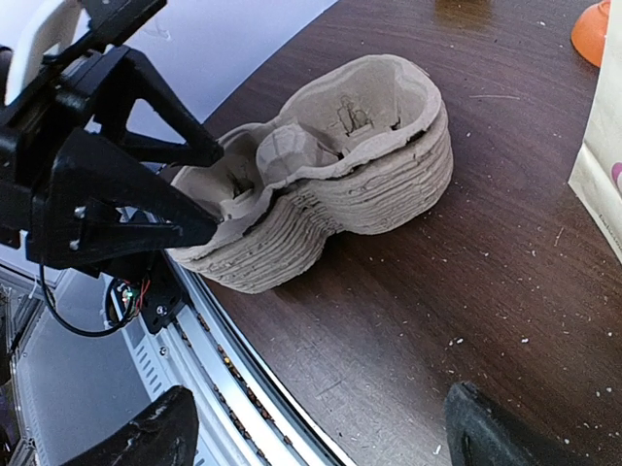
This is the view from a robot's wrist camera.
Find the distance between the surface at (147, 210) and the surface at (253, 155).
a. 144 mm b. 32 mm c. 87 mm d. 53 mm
a
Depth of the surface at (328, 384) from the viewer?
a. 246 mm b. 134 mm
a
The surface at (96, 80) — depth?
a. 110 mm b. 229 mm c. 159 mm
a
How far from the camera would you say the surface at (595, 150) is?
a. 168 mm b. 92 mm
a
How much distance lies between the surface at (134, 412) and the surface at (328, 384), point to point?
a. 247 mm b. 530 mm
a
